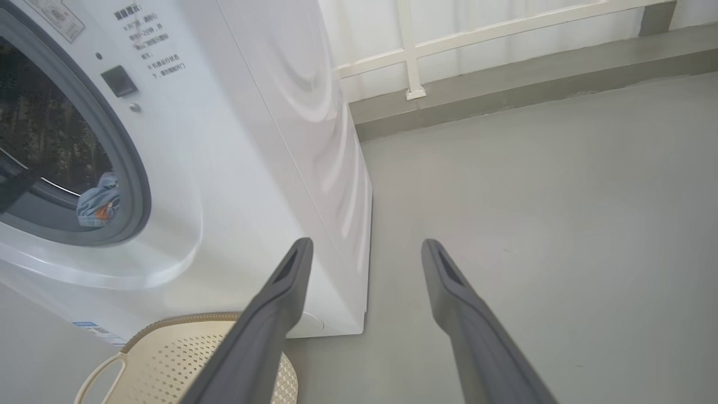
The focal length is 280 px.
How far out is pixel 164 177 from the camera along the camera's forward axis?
0.295m

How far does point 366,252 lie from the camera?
1.984 feet

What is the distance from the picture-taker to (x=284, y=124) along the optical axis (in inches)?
11.83

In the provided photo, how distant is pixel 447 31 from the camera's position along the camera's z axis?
983 mm

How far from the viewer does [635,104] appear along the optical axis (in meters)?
0.784

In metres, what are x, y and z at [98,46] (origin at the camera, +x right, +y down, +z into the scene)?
(-0.206, -0.142, 0.211)

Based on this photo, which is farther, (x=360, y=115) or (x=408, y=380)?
(x=360, y=115)

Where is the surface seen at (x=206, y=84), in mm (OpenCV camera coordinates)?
(-114, -106, 208)

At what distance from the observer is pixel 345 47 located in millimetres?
1046

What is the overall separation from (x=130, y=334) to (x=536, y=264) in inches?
32.35

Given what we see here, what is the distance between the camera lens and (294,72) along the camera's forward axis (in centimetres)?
34.8

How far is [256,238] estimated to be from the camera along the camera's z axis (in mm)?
322

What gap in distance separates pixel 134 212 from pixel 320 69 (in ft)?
1.164

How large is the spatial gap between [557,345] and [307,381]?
403 millimetres

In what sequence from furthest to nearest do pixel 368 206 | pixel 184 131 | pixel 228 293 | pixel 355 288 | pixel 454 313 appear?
pixel 368 206, pixel 355 288, pixel 228 293, pixel 184 131, pixel 454 313

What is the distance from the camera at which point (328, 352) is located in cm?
49.7

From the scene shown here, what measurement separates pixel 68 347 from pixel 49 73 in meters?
0.820

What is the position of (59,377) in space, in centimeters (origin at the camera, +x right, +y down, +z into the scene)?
(-71.2, 37.3, 62.3)

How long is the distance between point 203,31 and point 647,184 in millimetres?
830

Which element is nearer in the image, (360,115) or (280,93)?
(280,93)

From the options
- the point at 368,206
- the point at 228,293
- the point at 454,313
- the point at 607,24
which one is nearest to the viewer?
the point at 454,313

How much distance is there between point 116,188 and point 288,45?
0.992 feet

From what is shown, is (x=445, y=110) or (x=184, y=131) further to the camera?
(x=445, y=110)
